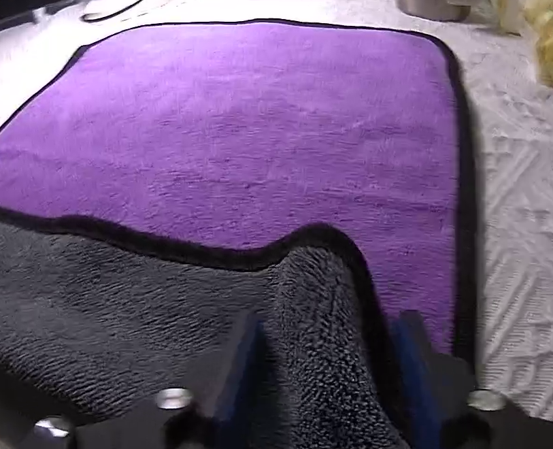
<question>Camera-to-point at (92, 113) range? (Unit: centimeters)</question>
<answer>The picture puts the point at (92, 113) at a depth of 24.0 cm.</answer>
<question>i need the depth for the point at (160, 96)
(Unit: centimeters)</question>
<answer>Looking through the camera, the point at (160, 96) is about 24.4 cm away.</answer>
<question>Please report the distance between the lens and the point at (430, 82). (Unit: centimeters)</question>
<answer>The point at (430, 82) is at a depth of 23.0 cm.</answer>
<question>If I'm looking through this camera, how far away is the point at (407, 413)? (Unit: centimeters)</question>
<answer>The depth at the point at (407, 413) is 9.6 cm.</answer>
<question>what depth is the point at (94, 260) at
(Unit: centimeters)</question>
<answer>Measured from the camera, the point at (94, 260) is 15.1 cm away.</answer>
